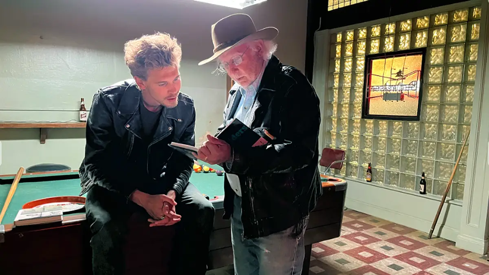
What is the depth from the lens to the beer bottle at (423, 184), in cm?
377.9
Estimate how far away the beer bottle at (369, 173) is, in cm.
432.0
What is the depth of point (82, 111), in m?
3.781
